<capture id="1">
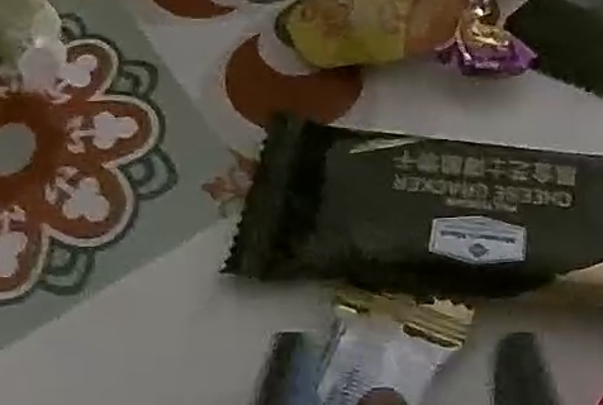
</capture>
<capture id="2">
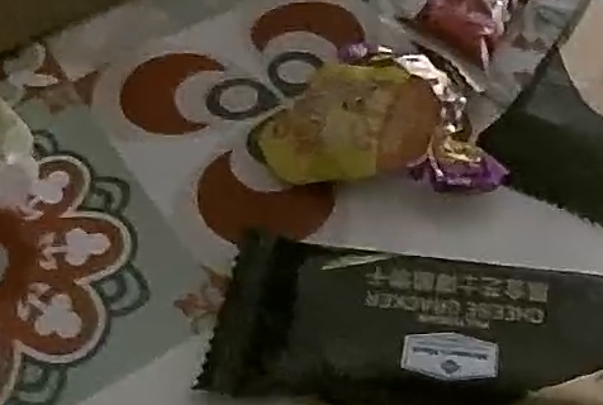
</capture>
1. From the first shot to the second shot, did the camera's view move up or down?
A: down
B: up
B
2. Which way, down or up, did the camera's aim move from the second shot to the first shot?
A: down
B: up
A
